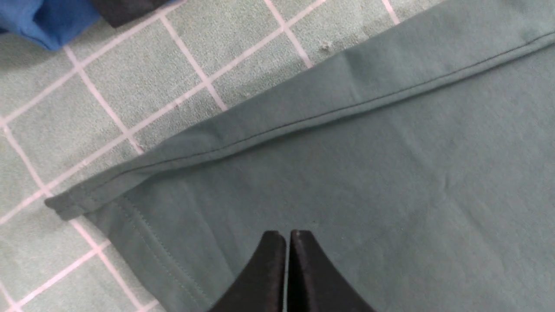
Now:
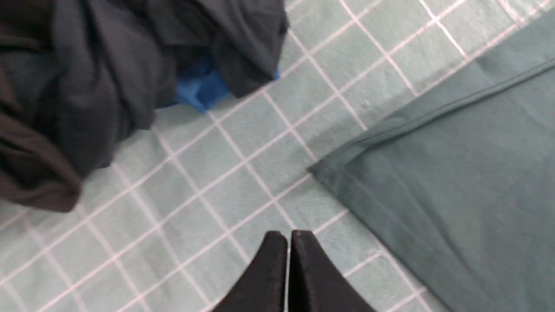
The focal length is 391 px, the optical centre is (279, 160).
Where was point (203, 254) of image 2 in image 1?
[64, 280]
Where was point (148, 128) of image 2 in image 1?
out of view
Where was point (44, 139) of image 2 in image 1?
out of view
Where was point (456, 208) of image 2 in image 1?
[449, 212]
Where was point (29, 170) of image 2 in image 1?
out of view
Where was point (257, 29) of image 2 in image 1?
out of view
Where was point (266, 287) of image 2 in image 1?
on the gripper
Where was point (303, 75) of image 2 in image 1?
out of view
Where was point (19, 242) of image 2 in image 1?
out of view
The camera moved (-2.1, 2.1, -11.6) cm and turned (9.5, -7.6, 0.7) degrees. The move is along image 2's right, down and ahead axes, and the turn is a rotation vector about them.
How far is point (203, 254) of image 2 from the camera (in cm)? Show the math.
Match in image 1: (64, 280)
Lens distortion: small
Without the rotation = (64, 280) rotated by (-9.5, 7.6, -0.7) degrees = (118, 348)
Parallax in y = 348 - 254 = 94 px
Pixels from centre = 348 - 160 = 188 px
Depth = (focal length · move down - pixels from centre · move ahead) / parallax = (391 · 2.1 - 188 · (-11.6)) / 94 = (821.1 - (-2180.8)) / 94 = 3001.9 / 94 = 31.9 cm
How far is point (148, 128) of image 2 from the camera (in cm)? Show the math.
Match in image 1: out of view, so can't triangulate
Depth ≈ 31.7 cm
